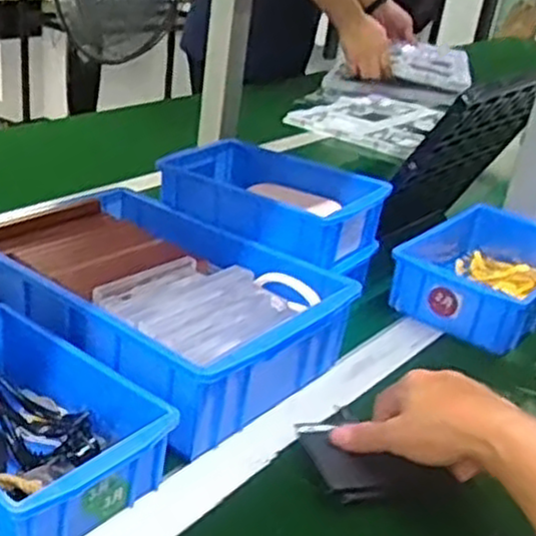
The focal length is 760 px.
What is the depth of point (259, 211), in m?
0.73
